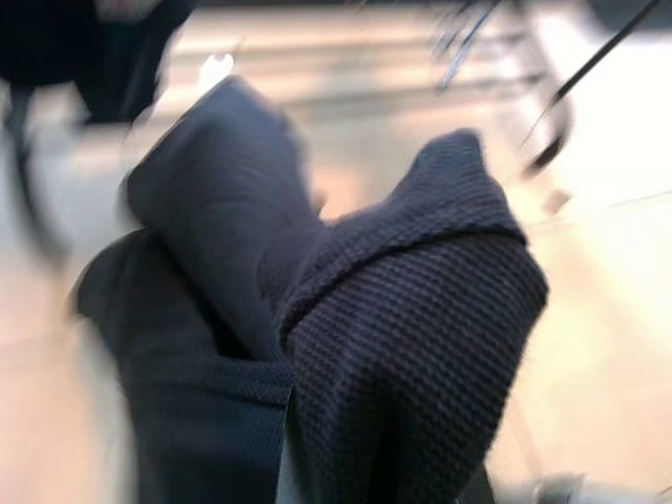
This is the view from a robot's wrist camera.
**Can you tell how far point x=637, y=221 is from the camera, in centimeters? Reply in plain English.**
Seen from the camera, point x=637, y=221 lies at a depth of 101.3 cm.

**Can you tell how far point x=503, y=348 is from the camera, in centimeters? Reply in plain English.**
Seen from the camera, point x=503, y=348 lies at a depth of 8.3 cm.

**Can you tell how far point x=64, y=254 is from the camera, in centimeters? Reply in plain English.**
Seen from the camera, point x=64, y=254 lies at a depth of 63.4 cm.

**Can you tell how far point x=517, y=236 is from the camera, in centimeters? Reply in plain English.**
Seen from the camera, point x=517, y=236 lies at a depth of 9.0 cm.

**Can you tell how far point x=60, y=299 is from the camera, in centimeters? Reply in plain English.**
Seen from the camera, point x=60, y=299 lies at a depth of 61.5 cm.

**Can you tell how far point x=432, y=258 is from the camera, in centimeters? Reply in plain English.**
Seen from the camera, point x=432, y=258 lies at a depth of 8.5 cm.

